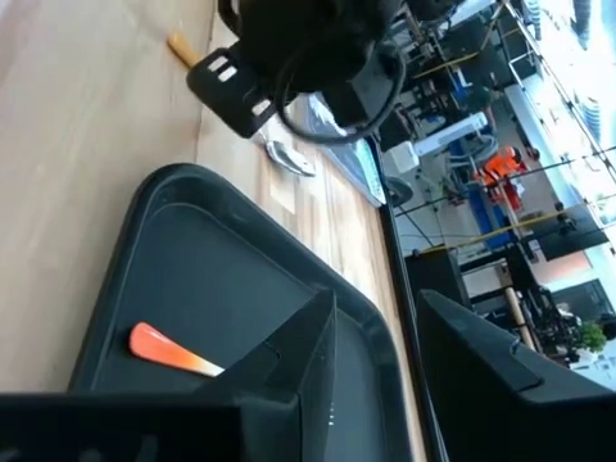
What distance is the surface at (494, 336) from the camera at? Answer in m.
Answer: 0.073 m.
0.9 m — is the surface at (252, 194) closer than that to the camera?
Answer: Yep.
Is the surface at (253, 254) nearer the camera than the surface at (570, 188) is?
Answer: Yep.
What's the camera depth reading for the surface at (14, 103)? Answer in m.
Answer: 0.225 m.
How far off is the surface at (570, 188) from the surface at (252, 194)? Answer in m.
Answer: 4.385 m.
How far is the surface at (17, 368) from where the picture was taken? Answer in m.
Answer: 0.181 m.
